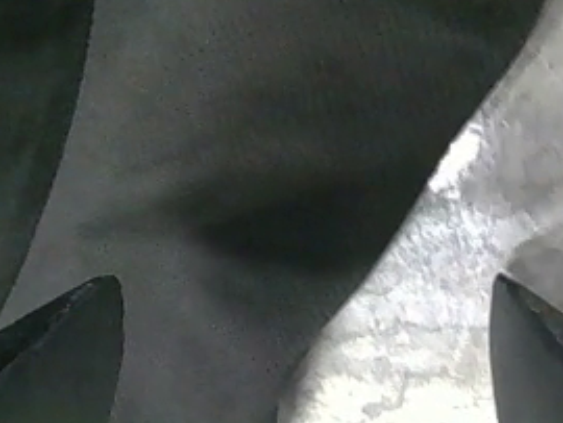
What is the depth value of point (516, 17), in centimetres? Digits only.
12.4
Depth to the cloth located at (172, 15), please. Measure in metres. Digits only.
0.138
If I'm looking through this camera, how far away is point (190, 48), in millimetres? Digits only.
139
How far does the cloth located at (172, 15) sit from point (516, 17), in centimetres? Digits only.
5.6
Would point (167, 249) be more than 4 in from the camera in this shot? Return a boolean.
true
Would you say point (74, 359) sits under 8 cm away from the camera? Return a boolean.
false
